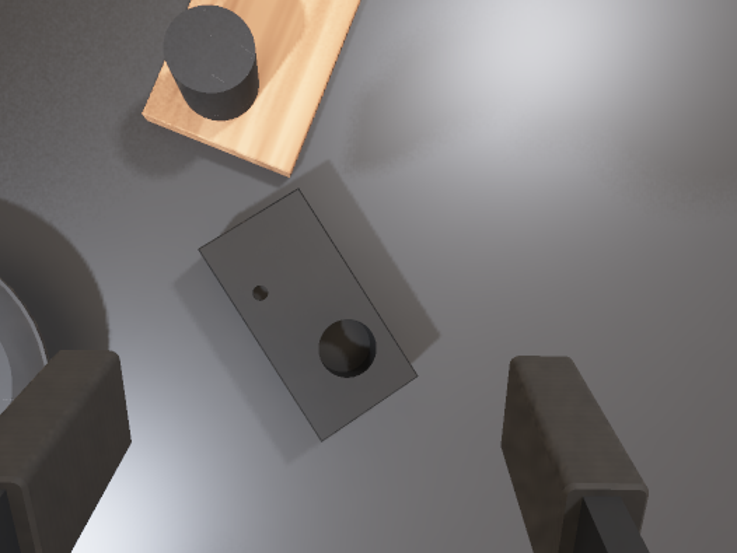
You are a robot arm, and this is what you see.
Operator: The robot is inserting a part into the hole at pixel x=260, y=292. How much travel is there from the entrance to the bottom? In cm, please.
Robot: 0.4 cm
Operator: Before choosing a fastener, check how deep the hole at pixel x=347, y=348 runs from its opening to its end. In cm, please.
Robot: 1.5 cm
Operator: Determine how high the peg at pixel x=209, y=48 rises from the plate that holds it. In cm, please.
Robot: 3.0 cm
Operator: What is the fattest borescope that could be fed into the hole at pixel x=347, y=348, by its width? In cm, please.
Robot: 1.8 cm
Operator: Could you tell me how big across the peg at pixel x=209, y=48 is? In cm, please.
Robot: 2.6 cm
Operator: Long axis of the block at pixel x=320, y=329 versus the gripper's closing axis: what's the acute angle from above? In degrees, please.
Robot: 57 degrees
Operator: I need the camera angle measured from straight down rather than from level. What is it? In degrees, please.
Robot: 8 degrees
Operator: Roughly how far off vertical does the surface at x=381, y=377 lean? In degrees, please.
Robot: 90 degrees
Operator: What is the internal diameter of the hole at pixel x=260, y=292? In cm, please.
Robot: 0.5 cm
